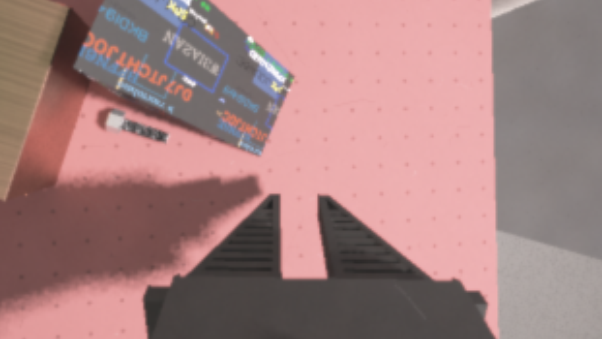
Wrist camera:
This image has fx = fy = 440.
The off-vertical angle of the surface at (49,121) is 0°.
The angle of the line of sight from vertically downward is 15°.
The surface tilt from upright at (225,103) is 43°.
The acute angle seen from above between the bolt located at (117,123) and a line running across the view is 19°.
